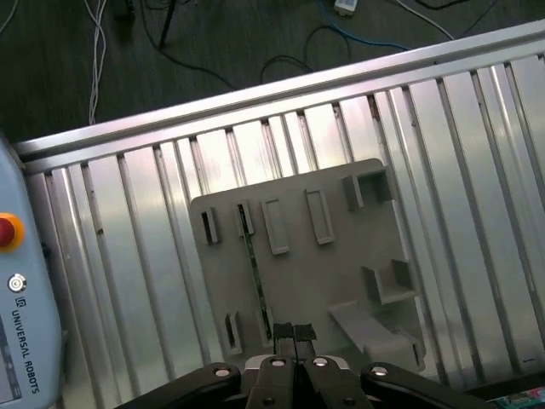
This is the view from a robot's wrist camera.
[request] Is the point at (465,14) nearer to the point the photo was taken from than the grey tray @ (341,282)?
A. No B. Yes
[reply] A
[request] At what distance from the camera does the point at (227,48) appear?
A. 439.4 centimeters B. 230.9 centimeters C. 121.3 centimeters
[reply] C
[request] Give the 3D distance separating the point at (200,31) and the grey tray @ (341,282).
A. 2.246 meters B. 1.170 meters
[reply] B
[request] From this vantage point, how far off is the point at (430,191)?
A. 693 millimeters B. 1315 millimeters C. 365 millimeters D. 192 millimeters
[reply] C
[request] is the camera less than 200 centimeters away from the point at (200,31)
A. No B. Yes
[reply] B
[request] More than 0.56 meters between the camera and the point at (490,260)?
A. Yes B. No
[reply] B
